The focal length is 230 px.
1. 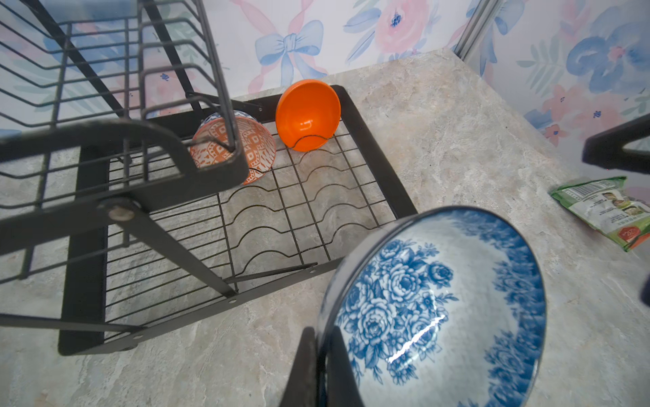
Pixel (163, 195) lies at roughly 0.10 meters from the camera.
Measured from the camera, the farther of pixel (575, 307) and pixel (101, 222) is pixel (575, 307).
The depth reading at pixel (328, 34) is 0.47 meters.
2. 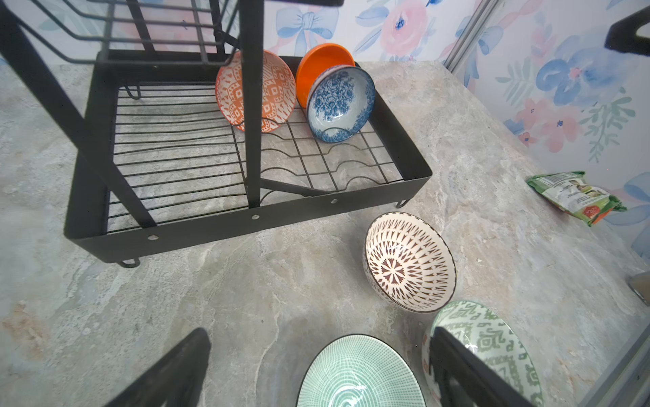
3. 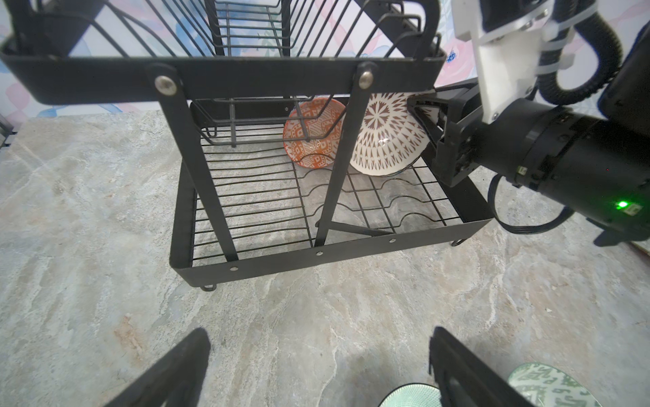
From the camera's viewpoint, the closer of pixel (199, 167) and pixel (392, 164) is pixel (199, 167).
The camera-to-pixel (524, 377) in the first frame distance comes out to 0.11 meters.
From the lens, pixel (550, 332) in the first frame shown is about 0.32 meters away.
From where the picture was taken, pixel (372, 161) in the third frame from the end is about 0.38 meters away.
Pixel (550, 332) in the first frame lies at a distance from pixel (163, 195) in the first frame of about 0.48 meters.
